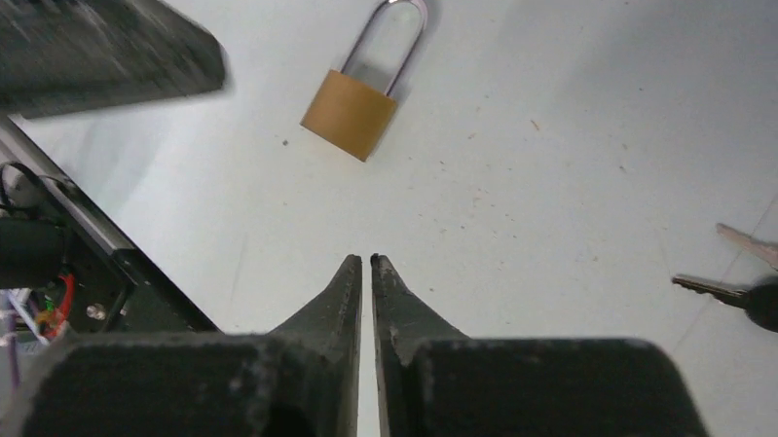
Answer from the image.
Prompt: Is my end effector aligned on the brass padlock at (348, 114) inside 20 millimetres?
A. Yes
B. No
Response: B.

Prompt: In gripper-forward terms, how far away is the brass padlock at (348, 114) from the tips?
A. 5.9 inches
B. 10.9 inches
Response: A.

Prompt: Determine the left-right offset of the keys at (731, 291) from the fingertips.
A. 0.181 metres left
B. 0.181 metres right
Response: B.

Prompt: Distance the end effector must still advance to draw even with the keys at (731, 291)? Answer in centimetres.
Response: 2.0 centimetres

